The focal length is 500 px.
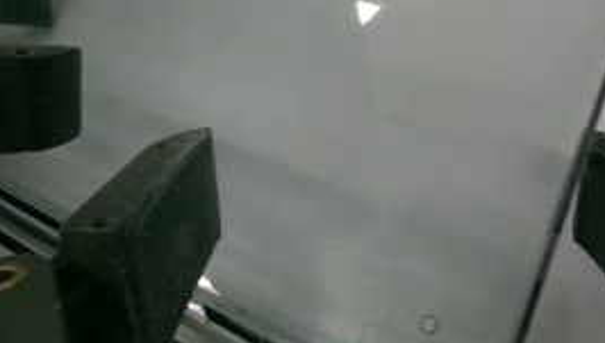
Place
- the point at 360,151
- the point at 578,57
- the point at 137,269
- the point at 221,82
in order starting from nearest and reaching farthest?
the point at 137,269
the point at 578,57
the point at 360,151
the point at 221,82

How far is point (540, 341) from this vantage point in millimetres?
105

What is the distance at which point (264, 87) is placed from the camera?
0.143 m

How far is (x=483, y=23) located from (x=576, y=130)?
3.5 cm

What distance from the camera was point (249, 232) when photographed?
0.139m

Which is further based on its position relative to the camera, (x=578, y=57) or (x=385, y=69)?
(x=385, y=69)

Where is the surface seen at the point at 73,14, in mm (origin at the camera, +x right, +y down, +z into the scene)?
(-80, -56, 183)

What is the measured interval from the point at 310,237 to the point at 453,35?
64 millimetres

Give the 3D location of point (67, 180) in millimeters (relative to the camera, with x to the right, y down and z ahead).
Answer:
(-76, 3, 173)

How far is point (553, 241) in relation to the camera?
0.106 m

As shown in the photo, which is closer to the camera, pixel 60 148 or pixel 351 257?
pixel 351 257

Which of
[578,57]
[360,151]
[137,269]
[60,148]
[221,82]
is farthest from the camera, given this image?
[60,148]

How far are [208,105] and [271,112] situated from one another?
2.2 centimetres

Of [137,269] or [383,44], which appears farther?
[383,44]

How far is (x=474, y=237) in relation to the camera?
11.4cm

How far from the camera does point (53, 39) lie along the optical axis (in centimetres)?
18.6

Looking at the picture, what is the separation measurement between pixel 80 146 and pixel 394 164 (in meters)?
0.108

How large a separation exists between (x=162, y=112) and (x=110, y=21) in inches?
1.65

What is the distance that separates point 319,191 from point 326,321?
0.033 m

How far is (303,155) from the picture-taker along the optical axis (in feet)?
0.443

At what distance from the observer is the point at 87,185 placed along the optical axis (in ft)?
0.553

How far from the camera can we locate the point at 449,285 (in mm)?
115

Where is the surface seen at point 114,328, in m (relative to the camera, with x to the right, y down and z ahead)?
(-0.025, 0.021, 0.071)
